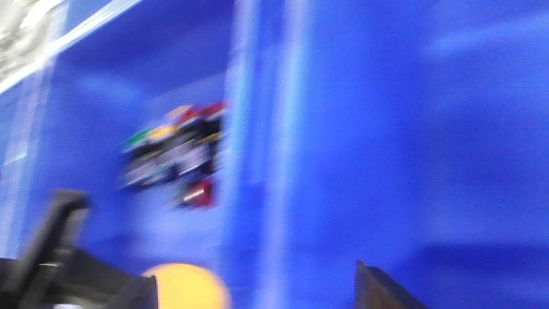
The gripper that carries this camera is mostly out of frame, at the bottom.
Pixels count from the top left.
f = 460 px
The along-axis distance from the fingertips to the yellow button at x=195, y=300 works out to 63 mm.
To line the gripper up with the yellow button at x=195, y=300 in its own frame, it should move 24 mm left and 42 mm down.
